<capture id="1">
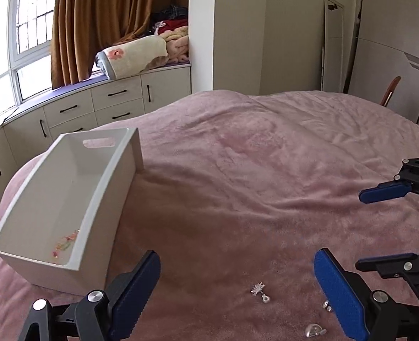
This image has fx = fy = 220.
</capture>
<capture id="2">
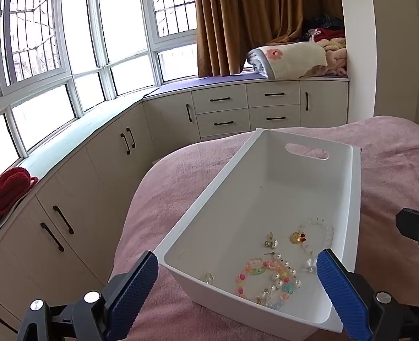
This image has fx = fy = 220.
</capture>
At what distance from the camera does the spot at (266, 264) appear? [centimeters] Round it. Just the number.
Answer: 27
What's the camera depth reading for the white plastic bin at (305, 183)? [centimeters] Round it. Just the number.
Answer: 38
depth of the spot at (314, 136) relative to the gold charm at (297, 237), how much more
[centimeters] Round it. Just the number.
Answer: 21
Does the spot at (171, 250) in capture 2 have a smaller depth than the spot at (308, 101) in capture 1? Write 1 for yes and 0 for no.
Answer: 1
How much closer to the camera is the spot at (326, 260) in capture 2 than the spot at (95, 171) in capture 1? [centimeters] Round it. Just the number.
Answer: 35
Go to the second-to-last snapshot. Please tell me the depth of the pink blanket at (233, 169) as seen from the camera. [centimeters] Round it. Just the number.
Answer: 44
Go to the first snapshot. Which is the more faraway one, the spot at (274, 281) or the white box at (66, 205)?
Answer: white box at (66, 205)
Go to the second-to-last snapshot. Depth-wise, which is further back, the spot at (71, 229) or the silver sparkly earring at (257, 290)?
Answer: spot at (71, 229)
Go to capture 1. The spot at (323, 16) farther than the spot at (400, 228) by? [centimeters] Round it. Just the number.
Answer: 120
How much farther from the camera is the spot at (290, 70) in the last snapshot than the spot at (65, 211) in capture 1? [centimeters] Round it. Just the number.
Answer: 84
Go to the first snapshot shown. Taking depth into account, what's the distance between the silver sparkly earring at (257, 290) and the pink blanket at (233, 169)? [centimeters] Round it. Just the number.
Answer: 25
